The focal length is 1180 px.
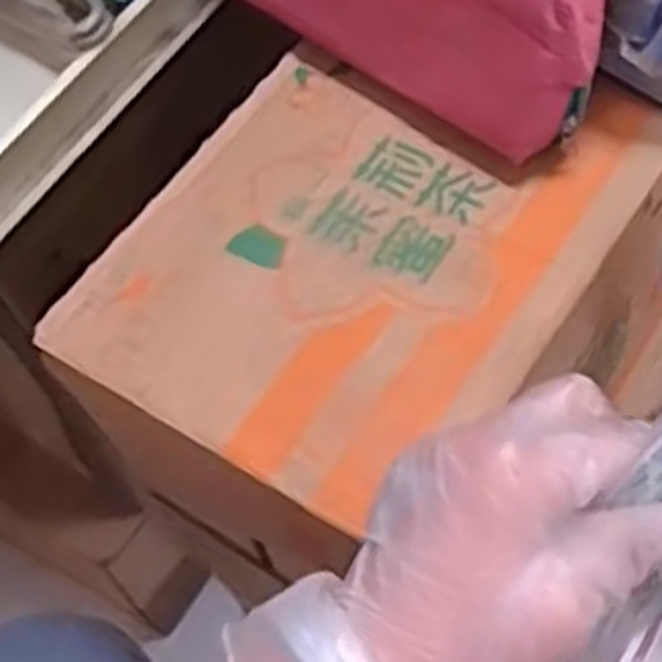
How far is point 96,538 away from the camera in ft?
3.024

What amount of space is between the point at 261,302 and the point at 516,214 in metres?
0.114

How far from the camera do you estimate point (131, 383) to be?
1.588 feet

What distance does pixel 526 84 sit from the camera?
1.528 feet

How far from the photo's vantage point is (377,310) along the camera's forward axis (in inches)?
19.05

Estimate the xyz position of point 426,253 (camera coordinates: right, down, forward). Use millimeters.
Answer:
(40, -33, 495)

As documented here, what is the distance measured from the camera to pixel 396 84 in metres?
0.517

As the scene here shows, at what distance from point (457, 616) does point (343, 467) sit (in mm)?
126

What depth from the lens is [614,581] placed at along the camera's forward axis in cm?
34.0

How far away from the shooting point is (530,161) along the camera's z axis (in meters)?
0.503

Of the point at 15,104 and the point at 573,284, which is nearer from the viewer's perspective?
the point at 573,284

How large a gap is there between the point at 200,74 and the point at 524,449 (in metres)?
0.408

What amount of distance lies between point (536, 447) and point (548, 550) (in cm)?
2.9

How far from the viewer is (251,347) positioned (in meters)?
0.486

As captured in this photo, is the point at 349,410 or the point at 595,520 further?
the point at 349,410

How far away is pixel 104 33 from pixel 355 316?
19.1cm

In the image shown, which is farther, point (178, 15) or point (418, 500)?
point (178, 15)

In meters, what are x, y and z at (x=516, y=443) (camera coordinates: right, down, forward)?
(0.053, 0.032, 0.337)

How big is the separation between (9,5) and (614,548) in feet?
1.245

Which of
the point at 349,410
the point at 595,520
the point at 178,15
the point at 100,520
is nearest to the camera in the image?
the point at 595,520

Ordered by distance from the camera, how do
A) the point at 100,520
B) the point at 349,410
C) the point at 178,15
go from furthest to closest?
the point at 100,520 > the point at 178,15 > the point at 349,410

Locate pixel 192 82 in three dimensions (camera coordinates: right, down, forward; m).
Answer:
(-0.080, -0.143, 0.677)

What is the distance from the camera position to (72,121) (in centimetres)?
57.4
